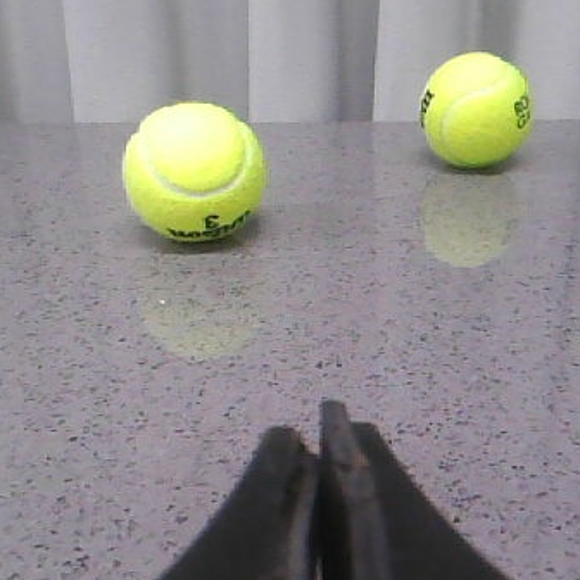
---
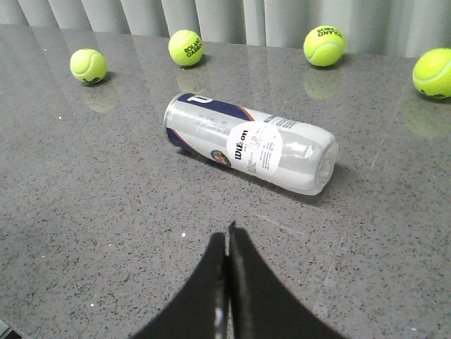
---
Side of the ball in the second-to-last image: left.
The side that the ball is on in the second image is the right.
